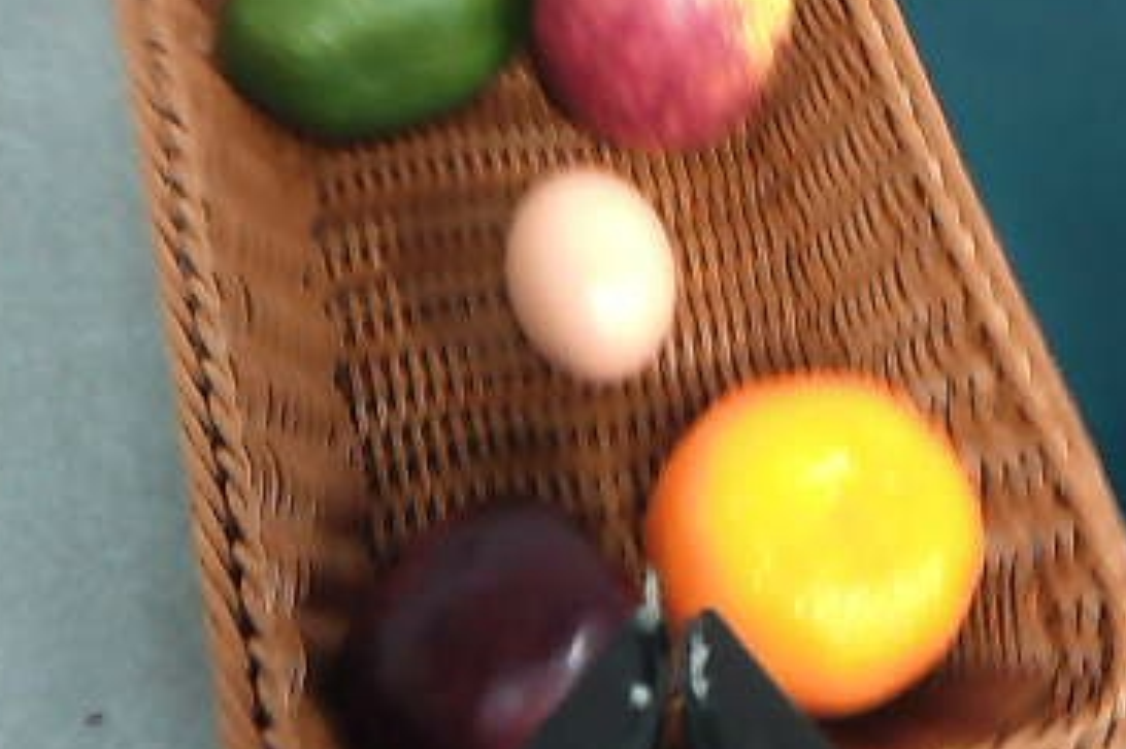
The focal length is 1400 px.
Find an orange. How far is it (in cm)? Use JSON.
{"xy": [815, 515], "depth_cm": 30.4}
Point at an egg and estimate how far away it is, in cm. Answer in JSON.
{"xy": [589, 267], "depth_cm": 35.0}
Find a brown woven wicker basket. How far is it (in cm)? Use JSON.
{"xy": [369, 397], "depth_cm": 36.8}
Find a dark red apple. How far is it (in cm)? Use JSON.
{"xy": [499, 601], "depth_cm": 28.7}
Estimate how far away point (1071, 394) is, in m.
0.405
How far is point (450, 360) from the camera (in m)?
0.376
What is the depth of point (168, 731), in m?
0.335
